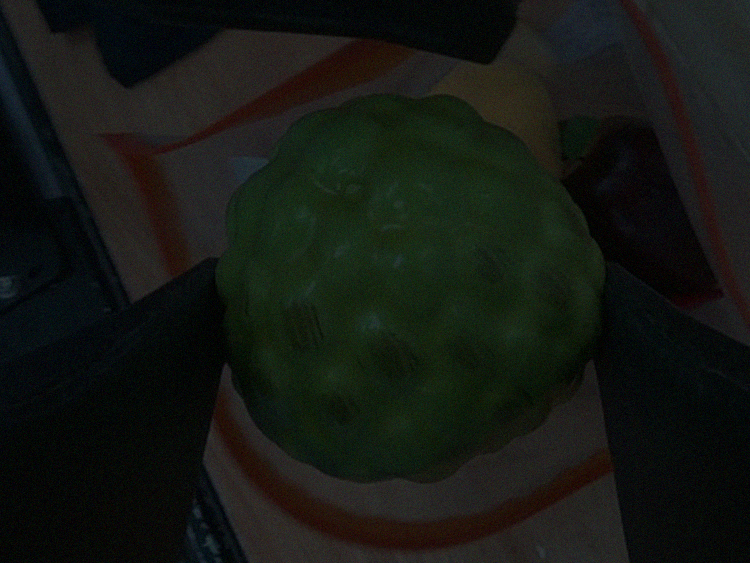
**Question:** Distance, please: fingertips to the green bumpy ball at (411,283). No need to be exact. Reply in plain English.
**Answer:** Around 40mm to the green bumpy ball at (411,283).

